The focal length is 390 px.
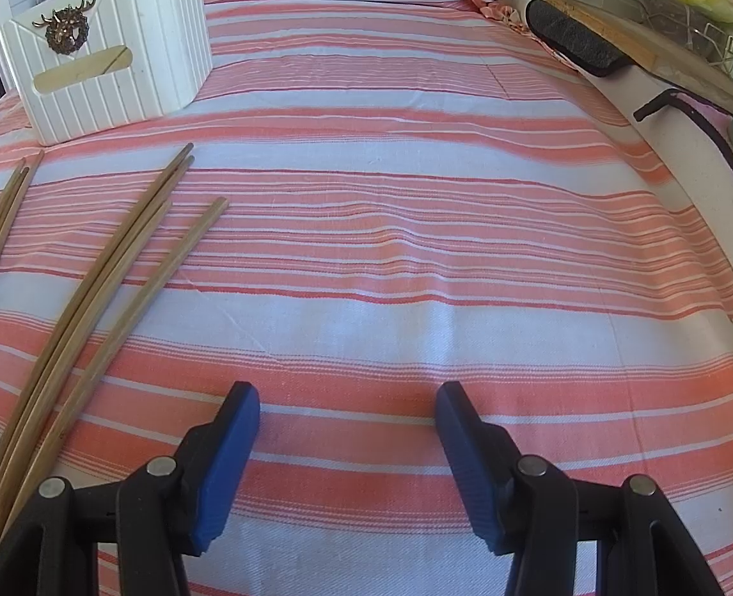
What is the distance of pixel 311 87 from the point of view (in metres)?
0.262

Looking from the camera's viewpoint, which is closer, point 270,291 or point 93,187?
point 270,291

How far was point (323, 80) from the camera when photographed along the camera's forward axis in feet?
0.884

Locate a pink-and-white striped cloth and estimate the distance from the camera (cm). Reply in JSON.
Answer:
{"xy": [417, 202], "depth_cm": 18.1}

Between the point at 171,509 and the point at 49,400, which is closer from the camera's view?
the point at 171,509

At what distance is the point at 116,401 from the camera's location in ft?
0.381

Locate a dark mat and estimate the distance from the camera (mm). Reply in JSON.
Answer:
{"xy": [577, 35], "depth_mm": 296}

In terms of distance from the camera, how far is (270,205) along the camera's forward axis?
0.587 ft

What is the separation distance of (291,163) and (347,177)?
0.108 feet

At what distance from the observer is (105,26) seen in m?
0.174

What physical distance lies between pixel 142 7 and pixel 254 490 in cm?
28.3

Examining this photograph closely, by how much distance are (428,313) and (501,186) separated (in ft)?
0.302

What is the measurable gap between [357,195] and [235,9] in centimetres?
51.4

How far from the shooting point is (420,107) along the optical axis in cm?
24.1

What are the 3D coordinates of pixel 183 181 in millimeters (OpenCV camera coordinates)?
(-100, -63, 191)

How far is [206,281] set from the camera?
0.493 ft

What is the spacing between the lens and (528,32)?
0.416 metres

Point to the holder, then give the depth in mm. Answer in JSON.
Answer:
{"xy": [109, 48], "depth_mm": 189}

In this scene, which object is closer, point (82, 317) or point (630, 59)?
point (82, 317)

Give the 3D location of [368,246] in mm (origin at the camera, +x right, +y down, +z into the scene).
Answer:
(1, -22, 164)
